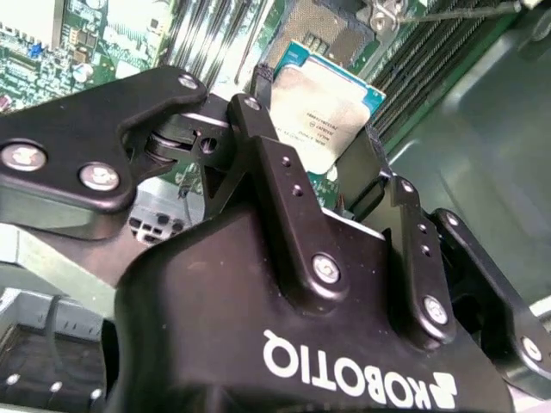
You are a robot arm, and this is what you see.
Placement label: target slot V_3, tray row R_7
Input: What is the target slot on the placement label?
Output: V_3
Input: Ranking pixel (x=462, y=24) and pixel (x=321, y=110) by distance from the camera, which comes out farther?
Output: pixel (x=462, y=24)
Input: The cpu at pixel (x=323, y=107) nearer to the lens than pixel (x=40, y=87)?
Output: yes
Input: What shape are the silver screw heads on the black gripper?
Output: The silver screw heads are round.
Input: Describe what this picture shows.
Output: A black robot gripper is holding a flat metal-topped computer chip over a green circuit board.
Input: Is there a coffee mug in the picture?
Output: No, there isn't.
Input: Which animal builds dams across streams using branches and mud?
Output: The beaver
